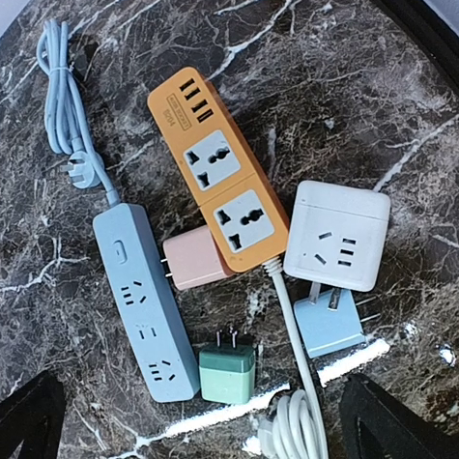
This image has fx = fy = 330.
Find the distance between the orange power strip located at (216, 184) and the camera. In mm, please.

232 mm.

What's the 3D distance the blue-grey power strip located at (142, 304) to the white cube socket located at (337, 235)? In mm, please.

163 mm.

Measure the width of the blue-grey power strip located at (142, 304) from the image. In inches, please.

1.9 in.

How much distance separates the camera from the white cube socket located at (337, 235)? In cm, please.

17.7 cm.

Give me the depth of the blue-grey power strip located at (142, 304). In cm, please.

26.2 cm.

